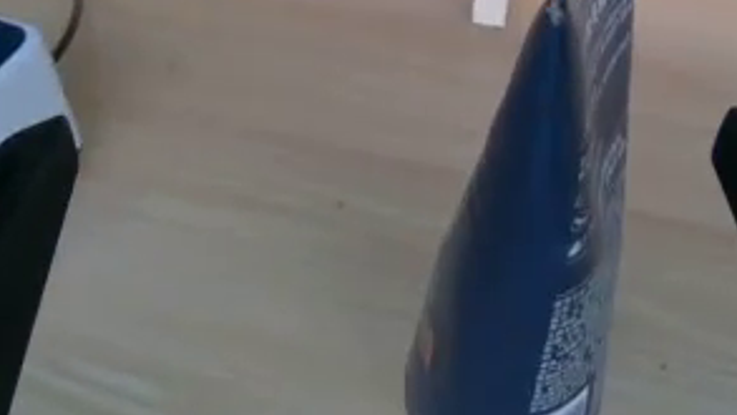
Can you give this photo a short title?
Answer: Dark blue package on wooden surface
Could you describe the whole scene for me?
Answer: A dark blue package with small white printing stands on a light wood-look surface, seen from its narrow side. Black gripper parts show at the left and right edges, the left one with a white section above it. A small white object sits near the top of the view.
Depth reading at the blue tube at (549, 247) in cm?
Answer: 15.9
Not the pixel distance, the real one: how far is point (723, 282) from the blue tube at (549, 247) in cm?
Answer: 20.2
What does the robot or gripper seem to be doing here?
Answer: It seems to be lining up to grasp the dark blue package, which is between its open jaws.
